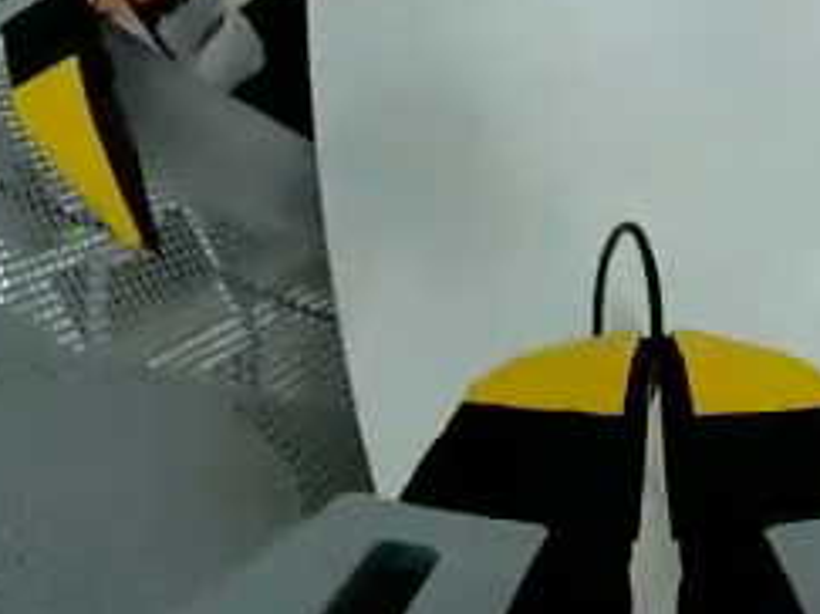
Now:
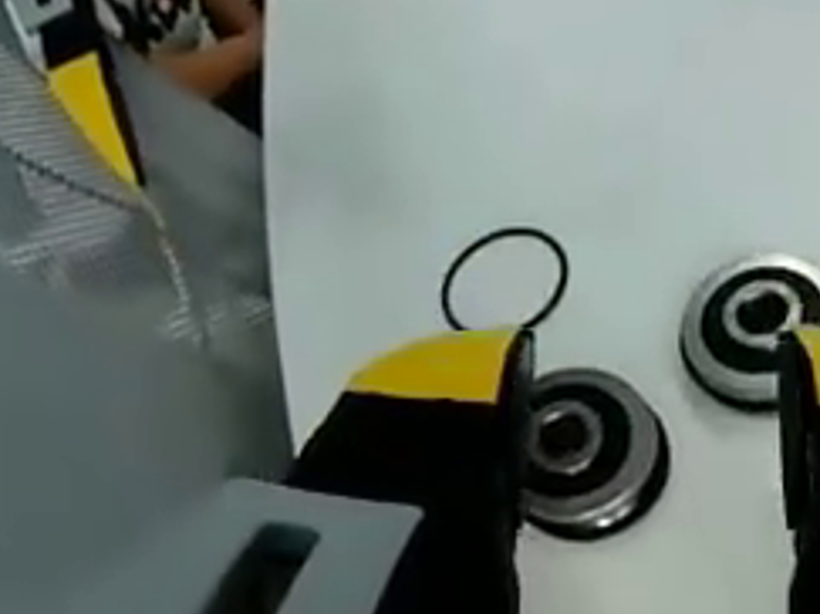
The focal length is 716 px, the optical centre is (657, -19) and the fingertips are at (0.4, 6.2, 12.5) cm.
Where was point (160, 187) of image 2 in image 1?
[176, 214]
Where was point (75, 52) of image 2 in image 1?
[50, 59]
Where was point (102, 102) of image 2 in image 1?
[85, 124]
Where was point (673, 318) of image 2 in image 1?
out of view
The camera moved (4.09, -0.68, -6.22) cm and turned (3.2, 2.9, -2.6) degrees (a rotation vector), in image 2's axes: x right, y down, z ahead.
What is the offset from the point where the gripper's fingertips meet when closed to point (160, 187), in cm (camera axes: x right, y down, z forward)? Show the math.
Same point in image 1: (176, 214)
Lens distortion: too large to triangulate
Depth by eye ≈ 24.9 cm
Right of the camera ≈ -21.7 cm
Down from the camera ≈ 9.0 cm
Offset = (right, down, depth) - fingertips = (-21.7, 9.0, 24.9) - (0.4, 6.2, 12.5) = (-22.1, 2.8, 12.4) cm
Would the fingertips close on that exact spot? no
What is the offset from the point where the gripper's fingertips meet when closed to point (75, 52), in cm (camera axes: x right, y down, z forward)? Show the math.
Same point in image 1: (50, 59)
Lens distortion: too large to triangulate
Depth by eye ≈ 17.5 cm
Right of the camera ≈ -18.8 cm
Down from the camera ≈ 2.3 cm
Offset = (right, down, depth) - fingertips = (-18.8, 2.3, 17.5) - (0.4, 6.2, 12.5) = (-19.2, -3.9, 5.0) cm
Would the fingertips close on that exact spot? no
